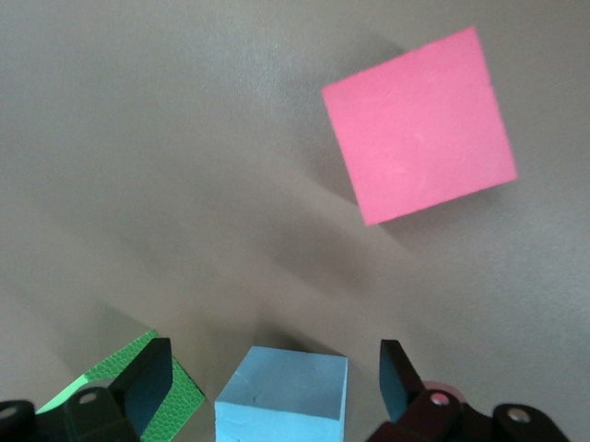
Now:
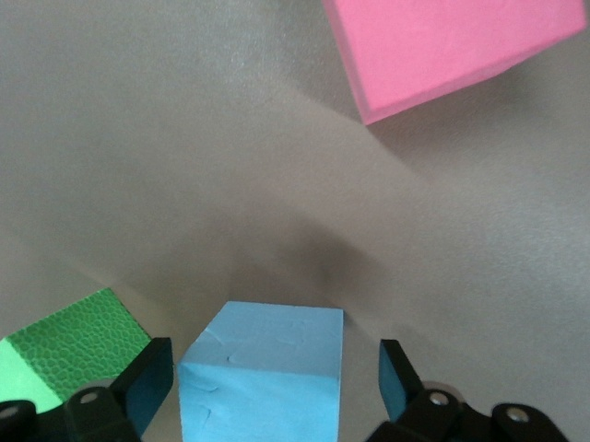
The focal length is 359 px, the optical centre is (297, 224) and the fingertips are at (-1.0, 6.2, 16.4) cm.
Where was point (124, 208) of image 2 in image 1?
[170, 266]
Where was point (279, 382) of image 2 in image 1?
[294, 421]
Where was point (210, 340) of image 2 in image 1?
[240, 382]
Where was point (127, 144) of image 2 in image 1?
[174, 215]
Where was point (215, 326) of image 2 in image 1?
[243, 369]
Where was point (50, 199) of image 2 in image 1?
[111, 256]
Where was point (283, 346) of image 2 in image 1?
[297, 390]
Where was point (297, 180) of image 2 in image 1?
[311, 251]
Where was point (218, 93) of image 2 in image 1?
[249, 180]
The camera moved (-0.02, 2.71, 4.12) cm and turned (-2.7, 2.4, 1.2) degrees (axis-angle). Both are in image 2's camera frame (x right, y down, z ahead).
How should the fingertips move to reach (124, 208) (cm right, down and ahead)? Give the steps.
In image 1: (170, 266)
Lens distortion: small
Without the rotation = (170, 266) rotated by (2.7, -2.4, -1.2) degrees = (154, 252)
Disparity in y = 252 - 208 = 44 px
Pixels from centre = 252 - 224 = 28 px
Depth = (focal length · move down - pixels from centre · move ahead) / disparity = (359 · 2.71 - 28 · 4.12) / 44 = (972.89 - 115.36) / 44 = 857.53 / 44 = 19.5 cm
Right of the camera = (x - centre x) · depth / focal length = (124 - 297) · 19.5 / 359 = -9.4 cm
Down from the camera = (y - centre y) · depth / focal length = (208 - 224) · 19.5 / 359 = -0.9 cm
From the fingertips = (right, down, depth) - fingertips = (-9.4, -0.9, 19.5) - (-1.0, 6.2, 16.4) = (-8.4, -7.1, 3.1) cm
Would closing now pinch that exact spot? no
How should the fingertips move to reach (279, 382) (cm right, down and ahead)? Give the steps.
In image 1: (294, 421)
Lens distortion: small
Without the rotation = (294, 421) rotated by (2.7, -2.4, -1.2) degrees = (283, 400)
Disparity in y = 400 - 382 = 18 px
Pixels from centre = 400 - 224 = 176 px
Depth = (focal length · move down - pixels from centre · move ahead) / disparity = (359 · 2.71 - 176 · 4.12) / 18 = (972.89 - 725.12) / 18 = 247.77 / 18 = 13.8 cm
Right of the camera = (x - centre x) · depth / focal length = (279 - 297) · 13.8 / 359 = -0.7 cm
Down from the camera = (y - centre y) · depth / focal length = (382 - 224) · 13.8 / 359 = 6.1 cm
From the fingertips = (right, down, depth) - fingertips = (-0.7, 6.1, 13.8) - (-1.0, 6.2, 16.4) = (0.3, -0.1, -2.6) cm
Would closing now pinch that exact spot? maybe
